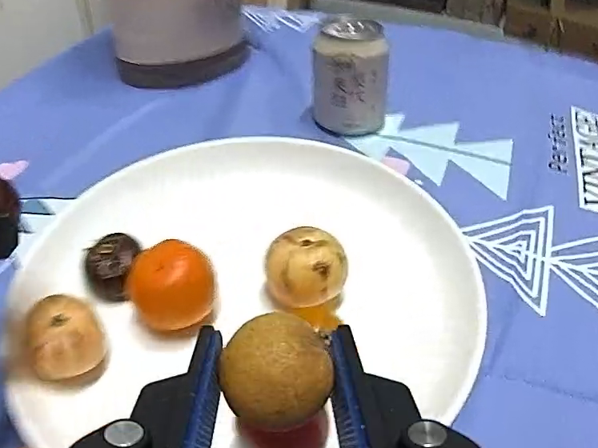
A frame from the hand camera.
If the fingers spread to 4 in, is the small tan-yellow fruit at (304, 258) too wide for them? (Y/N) N.
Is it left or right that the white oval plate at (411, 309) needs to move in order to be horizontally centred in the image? Left.
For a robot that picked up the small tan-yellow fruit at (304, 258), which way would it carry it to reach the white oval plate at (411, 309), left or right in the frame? Right.
